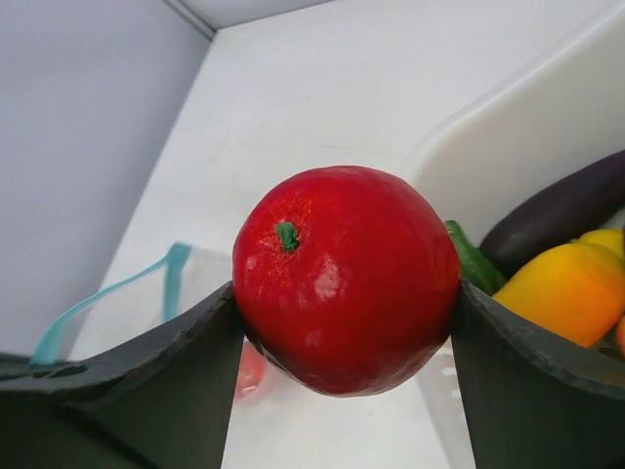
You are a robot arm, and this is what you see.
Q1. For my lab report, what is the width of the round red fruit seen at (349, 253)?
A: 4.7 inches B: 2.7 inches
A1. B

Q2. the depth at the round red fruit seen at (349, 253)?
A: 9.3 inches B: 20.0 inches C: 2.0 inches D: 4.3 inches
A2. D

